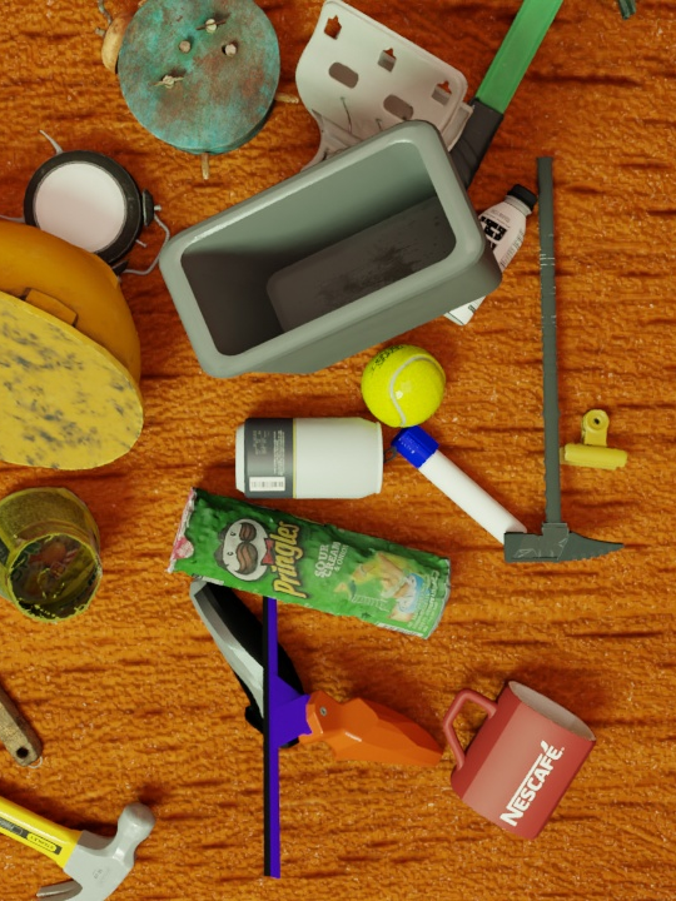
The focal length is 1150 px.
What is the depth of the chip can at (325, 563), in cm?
92.2
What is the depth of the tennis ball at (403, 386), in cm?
91.1
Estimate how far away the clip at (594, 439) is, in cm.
94.5
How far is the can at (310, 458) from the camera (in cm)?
91.8
